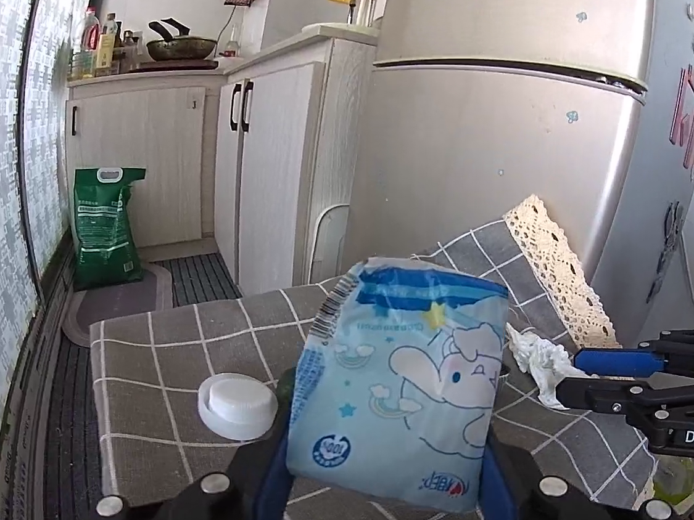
If a depth cutoff kept only the closer of the green sack @ 106,247 and the light blue tissue pack @ 401,362, would the green sack @ 106,247 be kept?
A. no B. yes
A
If the light blue tissue pack @ 401,362 stays put and the green sack @ 106,247 is nudged so they touch, which way is the green sack @ 106,247 nudged, left or right, as the camera sees it?
A. right B. left
A
Which edge of the photo, left or right, is the green sack @ 106,247 farther from?
A. left B. right
B
Gust hitting the fridge @ 548,50 on its centre-facing side: would it move left or right in the photo?
A. right B. left
A
If the photo were flipped upside down, which of the light blue tissue pack @ 401,362 or the green sack @ 106,247 would end up nearer the bottom edge?
A. the green sack B. the light blue tissue pack
A
